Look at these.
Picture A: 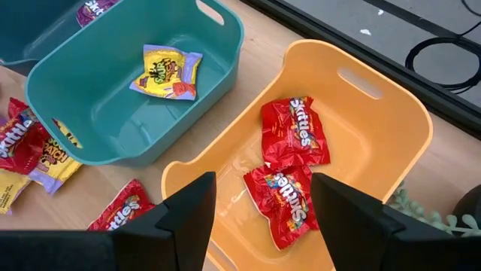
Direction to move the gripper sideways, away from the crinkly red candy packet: right.
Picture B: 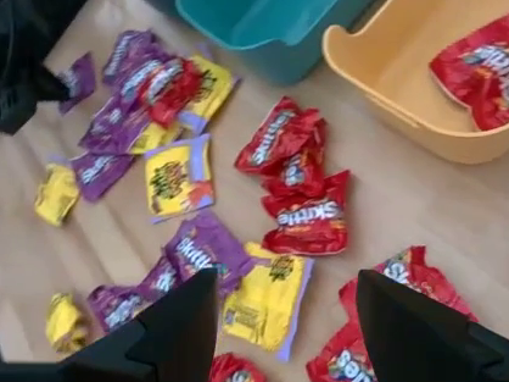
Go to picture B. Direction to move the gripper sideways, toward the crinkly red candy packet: right.
